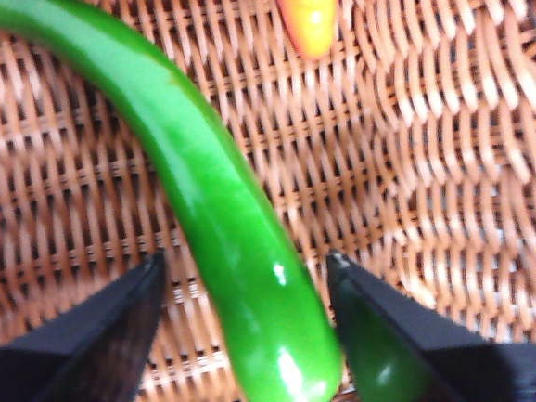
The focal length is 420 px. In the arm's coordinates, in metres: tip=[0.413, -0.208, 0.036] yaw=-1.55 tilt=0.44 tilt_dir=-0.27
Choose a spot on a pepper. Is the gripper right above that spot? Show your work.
Pepper: pixel (210, 199)
Spot straight below the gripper: (245, 264)
Error right in the image ≈ -0.012 m
Error up in the image ≈ 0.020 m
Image right, in the arm's axes = (cos(yaw), sin(yaw)) = (cos(-1.55), sin(-1.55)) = (0.021, -1.000)
Image up, in the arm's axes = (-sin(yaw), cos(yaw)) = (1.000, 0.021)
Move = error right × image right + error up × image up = -0.012 × (0.021, -1.000) + 0.020 × (1.000, 0.021) = (0.020, 0.012) m
New position = tip + move = (0.413, -0.208) + (0.020, 0.012) = (0.433, -0.196) m
Length of the move = √(0.020² + 0.012²) = 0.023 m
Lined up (within 0.02 m)? 0.023 ≥ 0.02, so no
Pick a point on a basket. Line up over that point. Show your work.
Basket: pixel (426, 142)
Spot straight below the gripper: (245, 264)
Error right in the image ≈ 0.058 m
Error up in the image ≈ 0.038 m
Image right, in the arm's axes = (cos(yaw), sin(yaw)) = (cos(-1.55), sin(-1.55)) = (0.021, -1.000)
Image up, in the arm's axes = (-sin(yaw), cos(yaw)) = (1.000, 0.021)
Move = error right × image right + error up × image up = 0.058 × (0.021, -1.000) + 0.038 × (1.000, 0.021) = (0.039, -0.057) m
New position = tip + move = (0.413, -0.208) + (0.039, -0.057) = (0.452, -0.265) m
Length of the move = √(0.039² + (-0.057)²) = 0.069 m
Lined up to begin with (within 0.02 m)? 0.069 ≥ 0.02, so no
